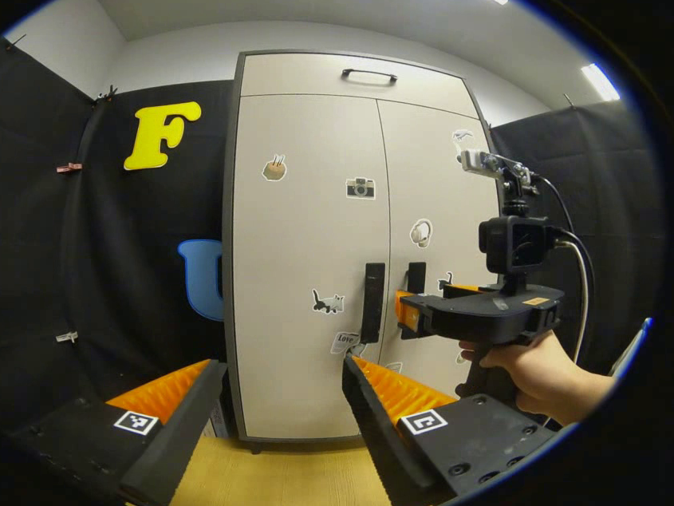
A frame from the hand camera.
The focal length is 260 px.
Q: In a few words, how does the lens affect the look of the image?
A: Wide fisheye distortion with dark corners
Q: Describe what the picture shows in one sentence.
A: A fisheye view shows a pale, sticker-covered cabinet with dark handles, a hand holding a black and orange gripper near it on the right, another gripper's jaws in the foreground, and black curtains with a yellow letter F and a blue letter behind.
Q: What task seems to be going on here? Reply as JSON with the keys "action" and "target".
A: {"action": "reaching for a door handle with a hand-held gripper, likely to open or close the door", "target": "cabinet"}
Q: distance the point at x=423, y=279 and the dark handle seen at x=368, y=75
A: around 45.8 centimetres
